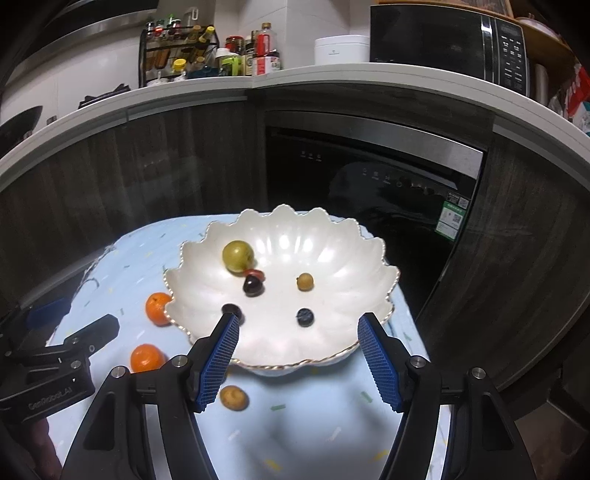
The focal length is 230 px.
> Leaving out the nearer of the green fruit at (x=238, y=254) and the small brown round fruit at (x=234, y=399) to the camera, is the small brown round fruit at (x=234, y=399) the one left? Format: JSON
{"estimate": "no"}
> If a ripple spread out evenly in all directions from the camera, which object would it pass second, the blueberry at (x=304, y=315) or the small brown round fruit at (x=234, y=399)? Format: JSON
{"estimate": "the blueberry"}
> If each object's y is its pixel distance from the top edge of the image, which is nearer zero, the small brown round fruit at (x=234, y=399) or the blueberry at (x=304, y=315)? Format: JSON
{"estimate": "the blueberry"}
